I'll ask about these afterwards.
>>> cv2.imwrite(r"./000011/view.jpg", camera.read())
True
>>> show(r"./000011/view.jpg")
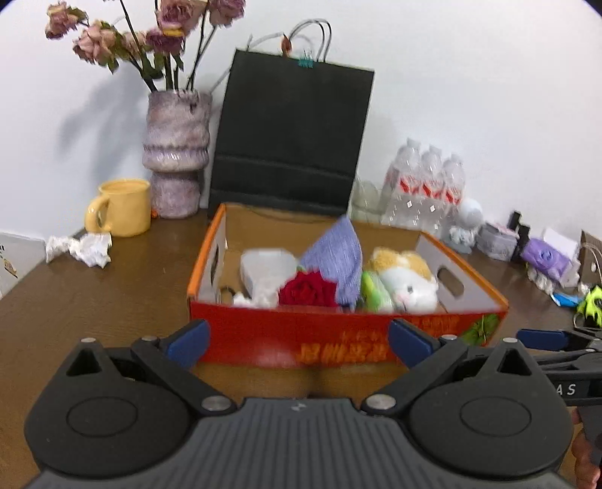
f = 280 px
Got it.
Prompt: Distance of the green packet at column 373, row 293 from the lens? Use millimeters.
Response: 279 millimeters

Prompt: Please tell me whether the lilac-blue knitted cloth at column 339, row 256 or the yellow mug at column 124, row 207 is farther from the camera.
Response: the yellow mug

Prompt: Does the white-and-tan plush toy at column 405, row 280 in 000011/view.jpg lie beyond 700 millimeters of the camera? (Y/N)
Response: N

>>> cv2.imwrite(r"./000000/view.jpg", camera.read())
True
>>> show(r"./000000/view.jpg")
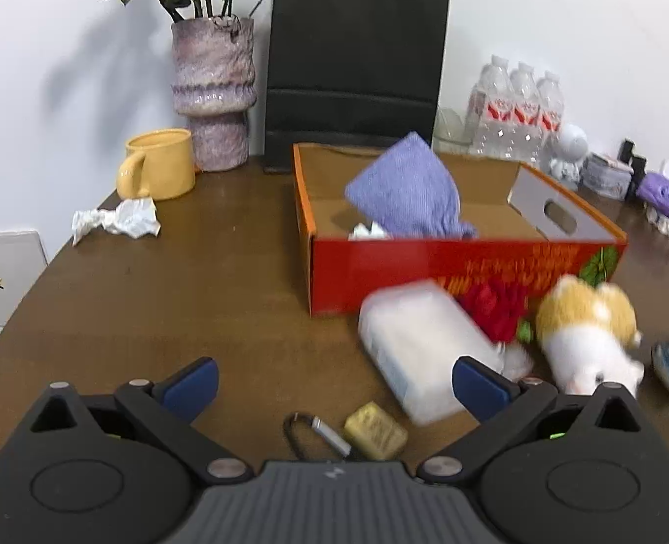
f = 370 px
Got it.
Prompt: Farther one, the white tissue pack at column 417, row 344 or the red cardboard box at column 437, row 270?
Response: the red cardboard box

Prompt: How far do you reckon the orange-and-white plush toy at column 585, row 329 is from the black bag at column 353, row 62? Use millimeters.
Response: 448 millimeters

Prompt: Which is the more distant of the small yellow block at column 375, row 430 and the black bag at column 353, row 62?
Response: the black bag

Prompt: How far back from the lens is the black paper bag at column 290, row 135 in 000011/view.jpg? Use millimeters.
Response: 455 millimeters

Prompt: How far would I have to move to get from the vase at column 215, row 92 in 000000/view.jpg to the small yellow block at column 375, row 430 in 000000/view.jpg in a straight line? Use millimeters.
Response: 474 millimeters

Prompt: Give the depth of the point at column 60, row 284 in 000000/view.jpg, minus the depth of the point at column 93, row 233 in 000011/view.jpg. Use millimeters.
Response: -51 millimeters

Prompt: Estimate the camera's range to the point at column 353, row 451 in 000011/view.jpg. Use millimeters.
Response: 44 millimeters

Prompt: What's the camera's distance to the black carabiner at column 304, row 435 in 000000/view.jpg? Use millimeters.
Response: 198 millimeters

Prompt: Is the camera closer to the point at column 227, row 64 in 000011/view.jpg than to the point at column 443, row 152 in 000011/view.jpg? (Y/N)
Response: Y

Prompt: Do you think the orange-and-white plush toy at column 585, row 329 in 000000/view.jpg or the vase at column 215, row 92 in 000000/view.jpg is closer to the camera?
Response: the orange-and-white plush toy

